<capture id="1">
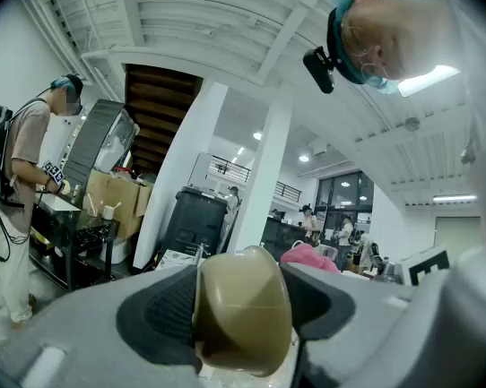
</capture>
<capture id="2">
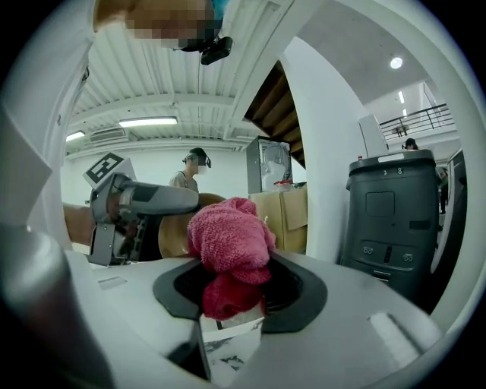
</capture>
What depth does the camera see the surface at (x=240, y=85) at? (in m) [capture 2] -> 1.32
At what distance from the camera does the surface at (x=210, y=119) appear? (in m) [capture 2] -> 2.40
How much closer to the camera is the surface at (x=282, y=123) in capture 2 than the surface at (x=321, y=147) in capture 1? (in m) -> 3.16
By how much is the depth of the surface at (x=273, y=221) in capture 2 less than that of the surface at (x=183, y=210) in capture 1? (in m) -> 0.46
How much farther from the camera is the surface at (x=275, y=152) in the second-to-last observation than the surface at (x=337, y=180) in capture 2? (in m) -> 0.55
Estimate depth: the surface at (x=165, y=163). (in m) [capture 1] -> 1.19
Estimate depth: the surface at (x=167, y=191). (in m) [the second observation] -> 0.12
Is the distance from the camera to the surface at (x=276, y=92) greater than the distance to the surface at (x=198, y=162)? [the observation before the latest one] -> no
